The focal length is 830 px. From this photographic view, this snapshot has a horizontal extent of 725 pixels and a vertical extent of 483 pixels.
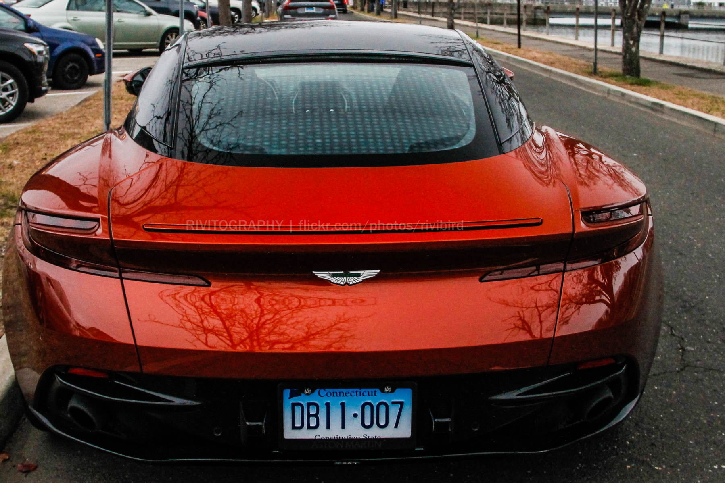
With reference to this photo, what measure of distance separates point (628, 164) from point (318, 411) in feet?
20.6

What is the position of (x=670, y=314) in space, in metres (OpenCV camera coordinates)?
(1.51, 0.36, 4.16)

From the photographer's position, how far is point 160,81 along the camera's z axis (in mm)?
3076

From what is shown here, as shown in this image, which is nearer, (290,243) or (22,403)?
(290,243)

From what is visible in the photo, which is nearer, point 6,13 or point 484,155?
point 484,155

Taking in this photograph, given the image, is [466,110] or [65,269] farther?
[466,110]

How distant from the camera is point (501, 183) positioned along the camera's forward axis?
244 centimetres

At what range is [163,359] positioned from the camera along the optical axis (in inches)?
83.5

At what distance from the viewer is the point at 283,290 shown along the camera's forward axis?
7.00 ft

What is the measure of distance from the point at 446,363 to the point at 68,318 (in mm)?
1015

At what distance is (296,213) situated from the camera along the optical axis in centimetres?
220

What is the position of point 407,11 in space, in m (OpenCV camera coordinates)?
(3.48, -17.78, 64.07)

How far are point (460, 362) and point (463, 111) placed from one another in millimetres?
1054

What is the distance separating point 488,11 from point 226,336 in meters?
38.8

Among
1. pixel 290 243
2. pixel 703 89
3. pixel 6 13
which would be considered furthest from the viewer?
pixel 703 89

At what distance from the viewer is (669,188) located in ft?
22.7

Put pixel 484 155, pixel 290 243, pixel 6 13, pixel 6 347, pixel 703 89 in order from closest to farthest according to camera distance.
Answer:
pixel 290 243, pixel 484 155, pixel 6 347, pixel 6 13, pixel 703 89

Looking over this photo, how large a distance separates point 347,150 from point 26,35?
8.63 m

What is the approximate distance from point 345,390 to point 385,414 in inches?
5.0

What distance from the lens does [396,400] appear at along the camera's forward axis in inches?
87.3

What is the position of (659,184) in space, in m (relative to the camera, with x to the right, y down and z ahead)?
(2.47, -0.47, 7.03)

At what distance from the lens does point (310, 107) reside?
282cm

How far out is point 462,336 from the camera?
6.98ft
